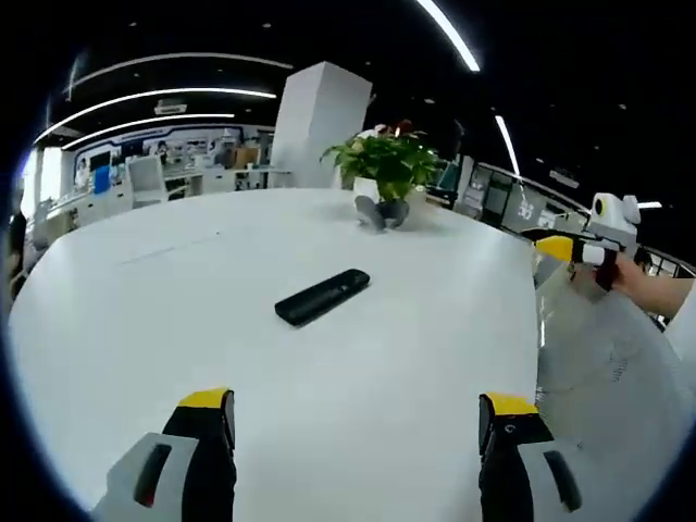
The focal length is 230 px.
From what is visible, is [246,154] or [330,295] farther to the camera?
[246,154]

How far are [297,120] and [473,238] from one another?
9.655 feet

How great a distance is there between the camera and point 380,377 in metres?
0.192

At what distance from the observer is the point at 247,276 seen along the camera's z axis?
29.2 centimetres

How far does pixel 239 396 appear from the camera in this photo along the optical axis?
0.144 m

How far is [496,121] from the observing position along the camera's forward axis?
251.3 centimetres

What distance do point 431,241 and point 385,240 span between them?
0.158 m

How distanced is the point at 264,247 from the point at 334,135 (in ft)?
9.790

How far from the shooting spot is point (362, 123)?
283.4 centimetres

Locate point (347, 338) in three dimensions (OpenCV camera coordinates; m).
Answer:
(-0.013, 0.059, 0.229)

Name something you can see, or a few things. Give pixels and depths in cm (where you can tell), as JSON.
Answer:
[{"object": "potted green plant", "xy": [386, 163], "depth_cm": 60.9}, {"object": "remote control", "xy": [322, 296], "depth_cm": 26.9}, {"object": "round white table", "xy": [163, 317]}]

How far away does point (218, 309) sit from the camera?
22.3 cm

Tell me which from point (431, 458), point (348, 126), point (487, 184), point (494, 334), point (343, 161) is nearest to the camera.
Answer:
point (431, 458)

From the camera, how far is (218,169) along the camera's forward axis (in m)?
1.960

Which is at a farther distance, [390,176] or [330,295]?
[390,176]

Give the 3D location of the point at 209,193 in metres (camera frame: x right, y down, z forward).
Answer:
(-1.615, -0.942, 1.935)

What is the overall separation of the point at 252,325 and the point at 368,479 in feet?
0.588

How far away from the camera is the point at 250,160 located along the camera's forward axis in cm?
228.7
